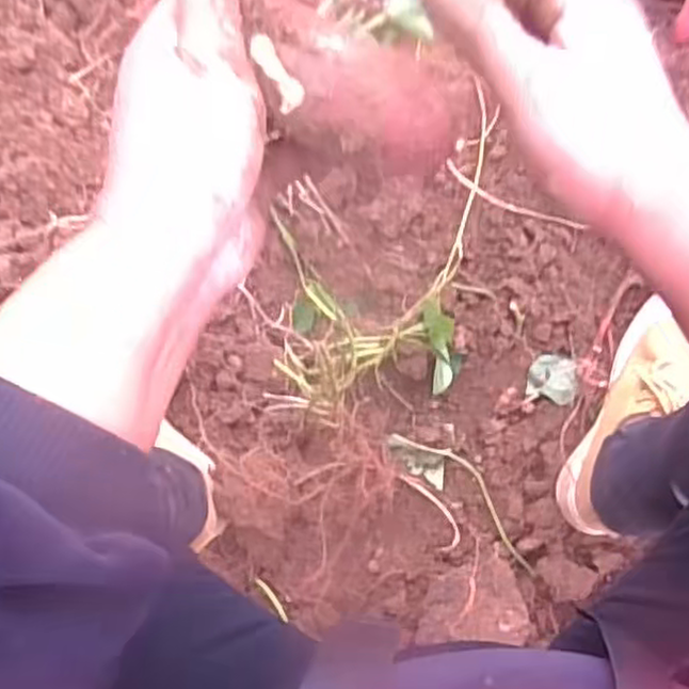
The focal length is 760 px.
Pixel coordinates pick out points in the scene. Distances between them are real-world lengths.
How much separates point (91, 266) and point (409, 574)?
552 millimetres

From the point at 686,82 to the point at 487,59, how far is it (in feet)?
1.743

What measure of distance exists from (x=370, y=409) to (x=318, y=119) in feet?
1.652

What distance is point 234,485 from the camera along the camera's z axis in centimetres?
69.5

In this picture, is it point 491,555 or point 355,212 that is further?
point 355,212

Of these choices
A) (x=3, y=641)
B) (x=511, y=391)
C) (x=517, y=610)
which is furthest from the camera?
(x=511, y=391)

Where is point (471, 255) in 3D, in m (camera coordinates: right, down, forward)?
(0.132, -0.081, 0.791)

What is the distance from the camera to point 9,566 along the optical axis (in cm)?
23.2

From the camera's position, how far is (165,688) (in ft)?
1.153

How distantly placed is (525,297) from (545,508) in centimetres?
20.9

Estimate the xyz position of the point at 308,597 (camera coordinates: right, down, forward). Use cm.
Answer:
(-3.4, 25.1, 72.3)

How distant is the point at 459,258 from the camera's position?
75.8cm

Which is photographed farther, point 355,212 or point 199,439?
point 355,212

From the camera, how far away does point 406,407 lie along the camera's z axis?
0.785 meters

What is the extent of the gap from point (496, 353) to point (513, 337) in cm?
2.3

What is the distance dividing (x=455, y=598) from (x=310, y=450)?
0.679 ft

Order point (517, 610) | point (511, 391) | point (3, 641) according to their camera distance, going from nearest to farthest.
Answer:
point (3, 641), point (517, 610), point (511, 391)

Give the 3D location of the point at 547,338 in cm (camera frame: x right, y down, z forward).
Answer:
(20.9, -0.1, 77.3)

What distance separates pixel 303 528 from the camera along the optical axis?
29.47 inches

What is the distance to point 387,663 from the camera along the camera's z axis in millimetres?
301

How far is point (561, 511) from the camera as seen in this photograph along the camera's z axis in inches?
28.09

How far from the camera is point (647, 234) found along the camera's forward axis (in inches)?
10.91
